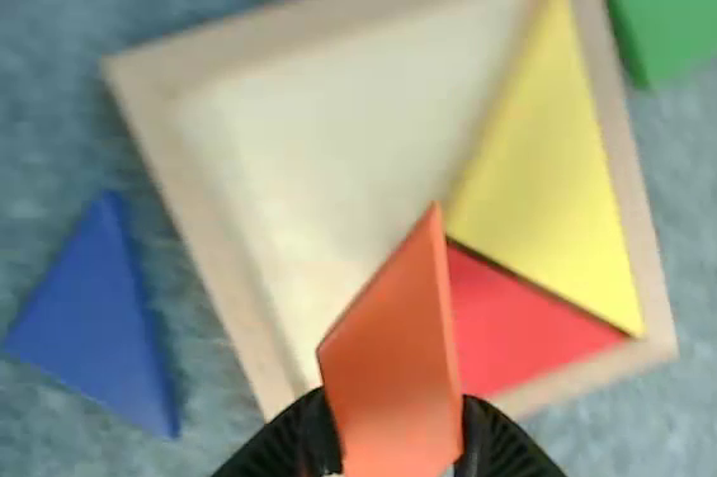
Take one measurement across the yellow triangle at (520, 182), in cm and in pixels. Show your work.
Real size ≈ 4.4 cm
Opposite edges: (453, 198), (607, 163)
Size in the image = √((607 − 453)² + (198 − 163)²) = 158 px
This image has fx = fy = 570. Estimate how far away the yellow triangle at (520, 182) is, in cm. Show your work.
Distance from the camera = focal length × real size / size in the image = 570 × 4.4 / 158 = 15.9 cm
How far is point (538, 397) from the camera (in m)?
0.171
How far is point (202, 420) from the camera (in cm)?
16.0
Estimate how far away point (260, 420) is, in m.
0.164
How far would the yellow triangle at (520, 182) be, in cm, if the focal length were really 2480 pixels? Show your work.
Distance from the camera = focal length × real size / size in the image = 2480 × 4.4 / 158 = 69.1 cm
